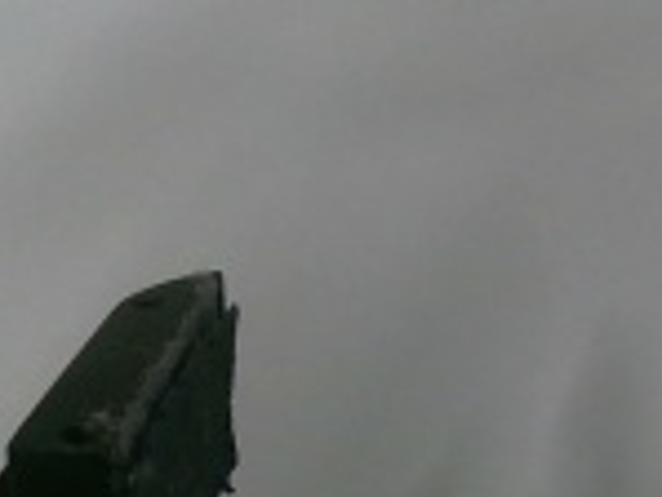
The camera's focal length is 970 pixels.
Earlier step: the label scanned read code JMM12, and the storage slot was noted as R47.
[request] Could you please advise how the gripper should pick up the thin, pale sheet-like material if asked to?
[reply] Pinch a raised fold gently
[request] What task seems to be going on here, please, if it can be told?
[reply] Unclear; perhaps handling a pale sheet
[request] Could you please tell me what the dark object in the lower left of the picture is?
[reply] It appears to be the worn, dark tip of the gripper's finger.
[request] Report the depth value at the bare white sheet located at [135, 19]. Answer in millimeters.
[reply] 223 millimeters
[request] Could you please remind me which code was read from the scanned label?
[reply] JMM12
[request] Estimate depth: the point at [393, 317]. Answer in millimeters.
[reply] 166 millimeters
